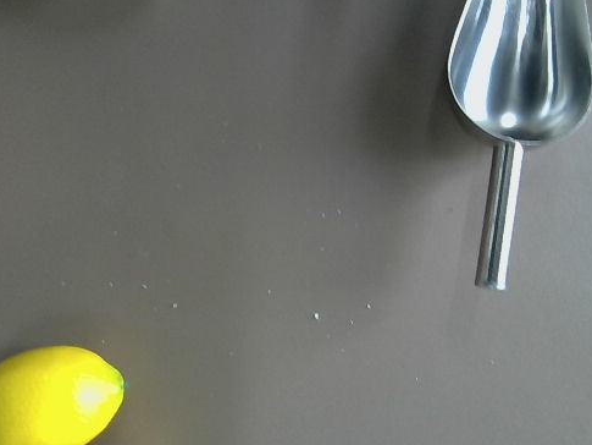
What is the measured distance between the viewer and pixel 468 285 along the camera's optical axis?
0.396 metres

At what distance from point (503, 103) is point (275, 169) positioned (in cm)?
16.2

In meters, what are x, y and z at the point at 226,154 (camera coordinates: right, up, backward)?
(-0.049, 0.048, -0.398)

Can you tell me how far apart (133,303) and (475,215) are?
24.7cm

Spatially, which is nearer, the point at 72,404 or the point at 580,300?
the point at 72,404

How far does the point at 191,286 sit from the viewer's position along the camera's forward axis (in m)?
0.397

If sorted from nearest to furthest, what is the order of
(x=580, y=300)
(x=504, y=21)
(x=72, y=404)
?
(x=72, y=404), (x=504, y=21), (x=580, y=300)

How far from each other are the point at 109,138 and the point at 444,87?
0.784 feet

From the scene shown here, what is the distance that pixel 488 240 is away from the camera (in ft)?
1.123

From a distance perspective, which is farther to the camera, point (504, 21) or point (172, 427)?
point (172, 427)

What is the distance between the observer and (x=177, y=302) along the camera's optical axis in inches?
15.65

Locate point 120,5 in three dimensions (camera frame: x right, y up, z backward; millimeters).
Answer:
(-123, 152, -399)

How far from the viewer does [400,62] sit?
0.398 metres

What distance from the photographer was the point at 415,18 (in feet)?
1.305

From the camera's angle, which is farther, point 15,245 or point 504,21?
point 15,245

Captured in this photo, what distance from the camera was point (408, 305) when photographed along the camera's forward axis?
39.6 centimetres

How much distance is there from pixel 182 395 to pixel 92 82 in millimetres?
225

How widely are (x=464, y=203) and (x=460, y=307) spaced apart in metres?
0.074

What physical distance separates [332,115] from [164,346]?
0.653 ft

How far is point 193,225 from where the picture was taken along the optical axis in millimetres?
398

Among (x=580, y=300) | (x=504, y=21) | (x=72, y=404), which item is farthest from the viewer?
(x=580, y=300)

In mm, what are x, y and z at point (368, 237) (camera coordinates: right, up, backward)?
(51, -11, -397)

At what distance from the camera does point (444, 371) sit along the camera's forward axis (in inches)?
15.57
